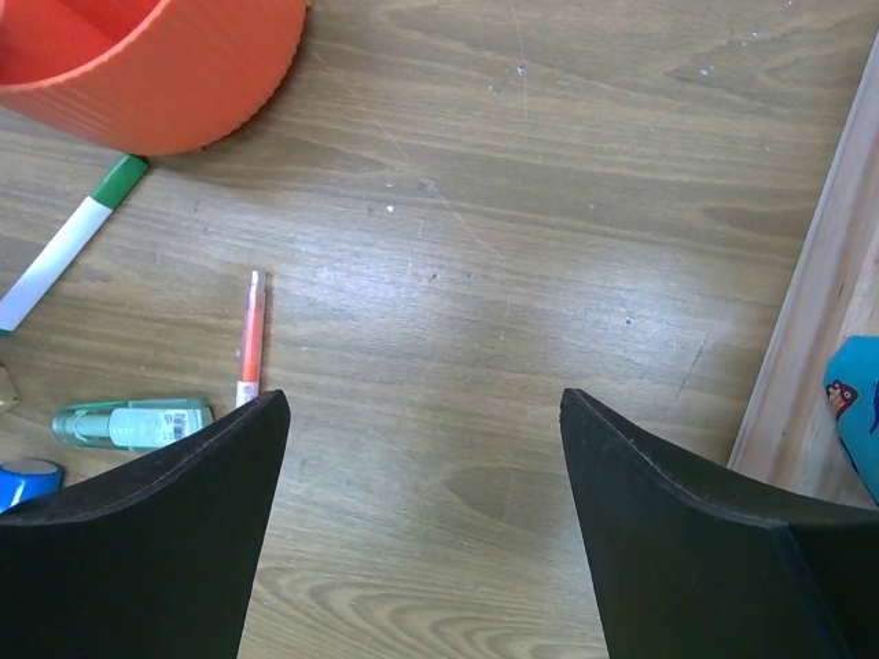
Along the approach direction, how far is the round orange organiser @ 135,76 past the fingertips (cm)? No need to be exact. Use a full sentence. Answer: The forward distance from the fingertips along the approach axis to the round orange organiser @ 135,76 is 11 cm.
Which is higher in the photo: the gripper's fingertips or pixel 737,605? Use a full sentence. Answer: The gripper's fingertips are higher in the photo.
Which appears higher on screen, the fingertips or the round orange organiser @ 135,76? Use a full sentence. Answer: In the image, the round orange organiser @ 135,76 appears higher than the fingertips.
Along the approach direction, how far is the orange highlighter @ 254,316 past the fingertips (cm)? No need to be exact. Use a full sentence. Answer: The forward distance from the fingertips along the approach axis to the orange highlighter @ 254,316 is 9 cm.
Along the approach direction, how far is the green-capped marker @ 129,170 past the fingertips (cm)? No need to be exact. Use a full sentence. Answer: The forward distance from the fingertips along the approach axis to the green-capped marker @ 129,170 is 16 cm.
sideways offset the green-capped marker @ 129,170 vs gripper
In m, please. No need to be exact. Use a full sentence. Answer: The lateral offset of the green-capped marker @ 129,170 from the gripper fingertips is 0.15 m to the left.
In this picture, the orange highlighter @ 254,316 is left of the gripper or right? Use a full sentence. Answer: The side of the gripper that the orange highlighter @ 254,316 is on is the left.
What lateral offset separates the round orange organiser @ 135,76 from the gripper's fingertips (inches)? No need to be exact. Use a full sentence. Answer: I need to move sideways to line up with the round orange organiser @ 135,76, and the move is 4 in to the left.
